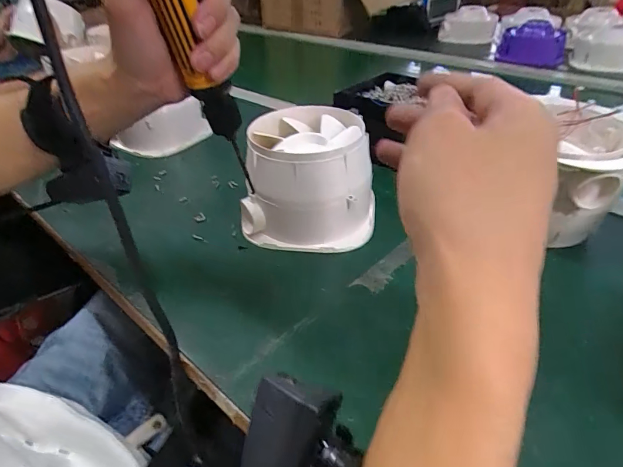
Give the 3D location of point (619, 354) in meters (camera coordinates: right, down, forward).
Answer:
(0.216, 0.085, 0.276)

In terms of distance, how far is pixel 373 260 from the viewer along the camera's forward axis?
365 millimetres

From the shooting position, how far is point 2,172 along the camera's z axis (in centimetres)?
35.9

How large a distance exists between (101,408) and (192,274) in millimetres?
201

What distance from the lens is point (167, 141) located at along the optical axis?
0.57m

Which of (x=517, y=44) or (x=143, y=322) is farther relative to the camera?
(x=517, y=44)

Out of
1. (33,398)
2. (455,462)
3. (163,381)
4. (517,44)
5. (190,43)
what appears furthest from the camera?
(517,44)

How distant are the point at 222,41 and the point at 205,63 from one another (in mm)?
19

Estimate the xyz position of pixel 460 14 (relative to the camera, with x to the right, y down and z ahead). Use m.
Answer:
(0.356, -0.522, 0.939)

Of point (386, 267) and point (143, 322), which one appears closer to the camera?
point (143, 322)

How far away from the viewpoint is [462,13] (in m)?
0.93

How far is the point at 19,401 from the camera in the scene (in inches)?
15.73

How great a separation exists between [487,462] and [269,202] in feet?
0.96

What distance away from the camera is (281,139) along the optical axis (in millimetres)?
396

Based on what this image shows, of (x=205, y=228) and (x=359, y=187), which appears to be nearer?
(x=359, y=187)

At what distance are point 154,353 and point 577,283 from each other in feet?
1.46

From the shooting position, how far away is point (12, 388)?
1.346 feet

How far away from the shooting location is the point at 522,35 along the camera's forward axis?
2.686 feet

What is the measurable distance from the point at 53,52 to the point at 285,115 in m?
0.25

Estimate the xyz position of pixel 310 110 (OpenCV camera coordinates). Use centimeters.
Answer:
(-0.1, -13.2, 41.9)

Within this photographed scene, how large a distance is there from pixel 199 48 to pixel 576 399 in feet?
1.11

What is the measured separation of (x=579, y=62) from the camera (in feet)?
2.45

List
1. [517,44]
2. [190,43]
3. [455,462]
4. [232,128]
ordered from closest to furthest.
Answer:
[455,462]
[190,43]
[232,128]
[517,44]
